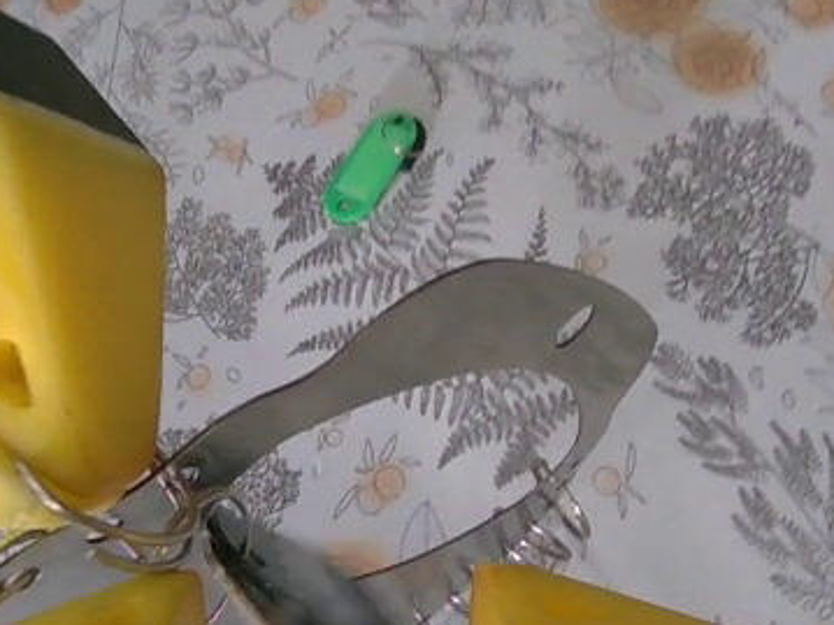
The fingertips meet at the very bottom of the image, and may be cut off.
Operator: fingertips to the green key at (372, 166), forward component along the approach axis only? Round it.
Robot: Around 25 cm forward.
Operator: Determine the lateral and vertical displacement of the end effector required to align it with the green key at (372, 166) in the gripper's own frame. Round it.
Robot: Shift 2 cm right and 4 cm down.
